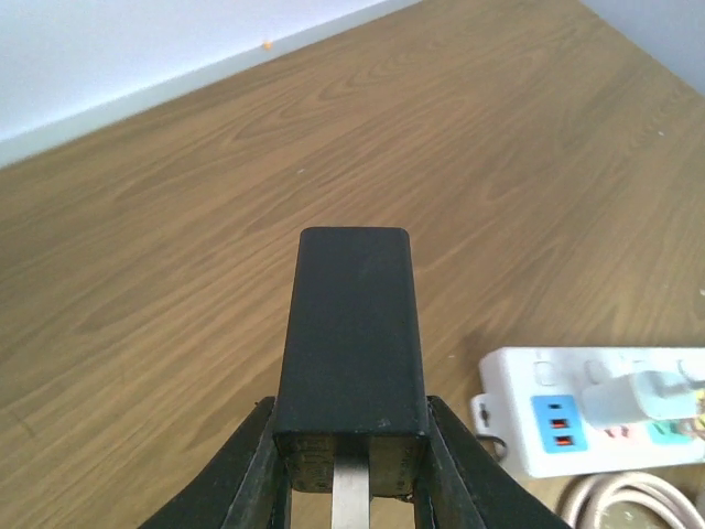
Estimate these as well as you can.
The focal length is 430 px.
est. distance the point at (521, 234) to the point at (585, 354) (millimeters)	121
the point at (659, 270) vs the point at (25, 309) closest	point at (25, 309)
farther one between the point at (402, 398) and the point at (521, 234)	point at (521, 234)
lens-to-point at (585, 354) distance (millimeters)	296
